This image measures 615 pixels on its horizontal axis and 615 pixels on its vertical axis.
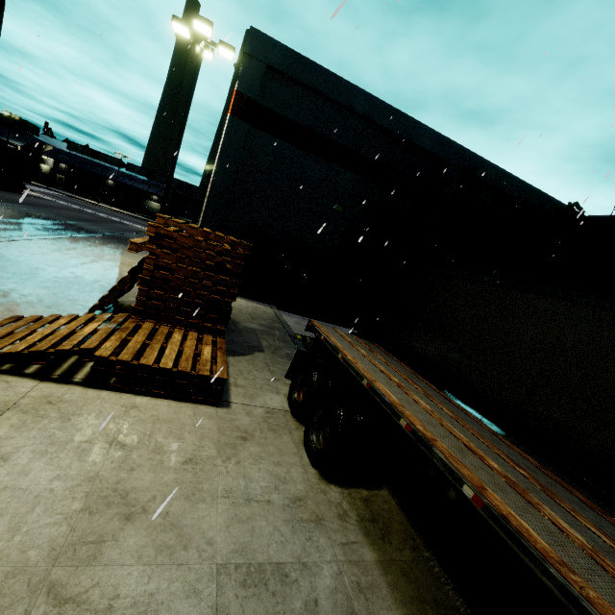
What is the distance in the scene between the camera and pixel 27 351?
4285mm

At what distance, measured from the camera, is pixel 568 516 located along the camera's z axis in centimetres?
288

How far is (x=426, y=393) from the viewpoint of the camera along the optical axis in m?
5.14

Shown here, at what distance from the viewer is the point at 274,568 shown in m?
2.90

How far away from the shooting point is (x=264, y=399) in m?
5.95

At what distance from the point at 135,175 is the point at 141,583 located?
8651 cm

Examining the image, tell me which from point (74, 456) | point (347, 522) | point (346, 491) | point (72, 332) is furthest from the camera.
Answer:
point (72, 332)

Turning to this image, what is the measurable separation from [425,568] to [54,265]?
12295 millimetres

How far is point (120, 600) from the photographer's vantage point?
2.31 metres

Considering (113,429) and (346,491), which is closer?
(113,429)

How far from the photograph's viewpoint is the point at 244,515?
335 centimetres

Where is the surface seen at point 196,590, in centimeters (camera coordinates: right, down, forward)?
(-91, 232, 253)

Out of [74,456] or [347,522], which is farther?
[347,522]

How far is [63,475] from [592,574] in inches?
180

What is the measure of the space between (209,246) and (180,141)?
931cm

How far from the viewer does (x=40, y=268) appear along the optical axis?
30.3 feet

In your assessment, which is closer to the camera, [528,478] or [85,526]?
[85,526]

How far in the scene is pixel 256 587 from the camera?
106 inches

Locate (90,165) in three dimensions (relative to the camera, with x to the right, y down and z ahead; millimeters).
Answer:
(-46509, -30422, 66000)

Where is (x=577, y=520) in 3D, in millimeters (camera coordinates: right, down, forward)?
(2525, 1994, 2881)

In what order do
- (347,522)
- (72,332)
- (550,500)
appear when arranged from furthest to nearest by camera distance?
(72,332), (347,522), (550,500)

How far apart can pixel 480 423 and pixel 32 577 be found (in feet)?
17.6

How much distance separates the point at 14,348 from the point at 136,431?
2.13m
